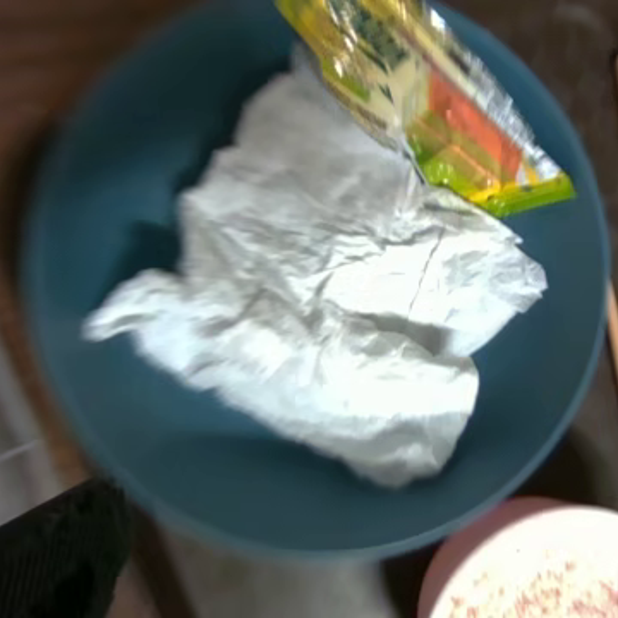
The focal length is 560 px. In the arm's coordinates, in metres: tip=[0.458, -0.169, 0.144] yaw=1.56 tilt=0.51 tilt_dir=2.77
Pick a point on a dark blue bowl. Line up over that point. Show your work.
Dark blue bowl: pixel (234, 483)
Spot straight below the gripper: (316, 399)
Offset right in the image ≈ -0.031 m
Offset up in the image ≈ -0.028 m
Image right, in the arm's axes = (cos(yaw), sin(yaw)) = (cos(1.56), sin(1.56)) = (0.011, 1.000)
Image up, in the arm's axes = (-sin(yaw), cos(yaw)) = (-1.000, 0.011)
Move = offset right × image right + offset up × image up = -0.031 × (0.011, 1.000) + (-0.028) × (-1.000, 0.011) = (0.028, -0.031) m
New position = tip + move = (0.458, -0.169) + (0.028, -0.031) = (0.486, -0.200) m
Distance to move = √(0.028² + (-0.031)²) = 0.042 m
Already lined up (within 0.02 m)? 0.042 ≥ 0.02, so no
